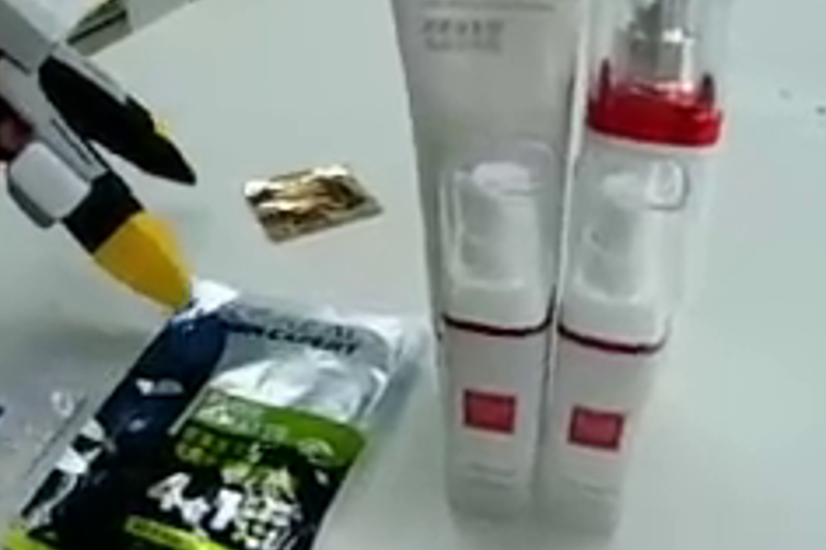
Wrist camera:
What's the distance to the shorter white bottle at pixel 491,197 from the camera position? In centimetres, please. Round it. Format: JSON

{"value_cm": 17}

Edge to edge, how wide is the shorter white bottle at pixel 491,197? In centimetres, please. Round it. Format: JSON

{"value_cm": 3}

Report the depth value at the gold foil packet. In centimetres, please. Round it. Format: JSON

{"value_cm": 41}

